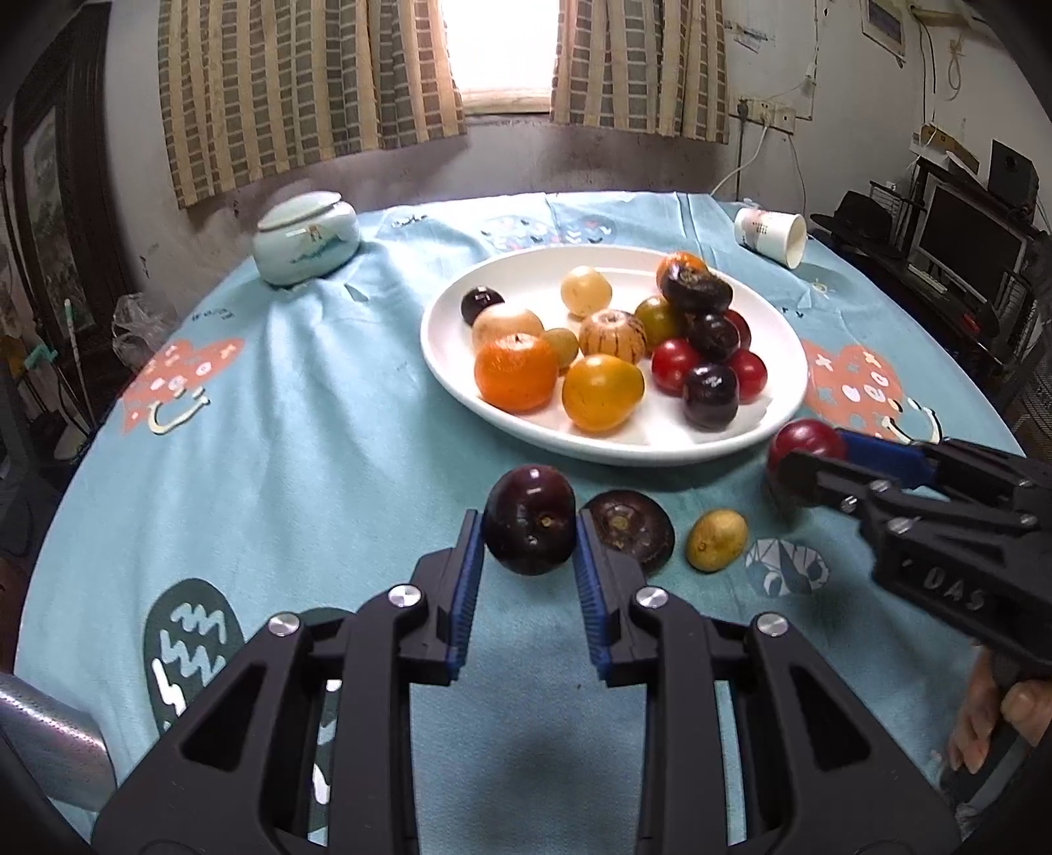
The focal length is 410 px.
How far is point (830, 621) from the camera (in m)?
0.129
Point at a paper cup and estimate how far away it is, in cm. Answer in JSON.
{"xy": [776, 235], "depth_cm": 38.1}
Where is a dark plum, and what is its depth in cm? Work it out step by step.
Position in the image: (531, 509)
Opposite edges: (528, 465), (528, 575)
Span in pixels = 575 - 465 = 110 px
Real span ≈ 3.2 cm
Distance from the camera = focal length * real span / span in pixels = 410 * 3.2 / 110 = 11.9 cm
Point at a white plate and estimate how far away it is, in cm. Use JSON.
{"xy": [534, 271], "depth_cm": 33.1}
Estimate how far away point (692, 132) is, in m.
0.738
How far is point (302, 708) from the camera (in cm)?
5.0
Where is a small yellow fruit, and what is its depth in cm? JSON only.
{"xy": [717, 538], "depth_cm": 15.0}
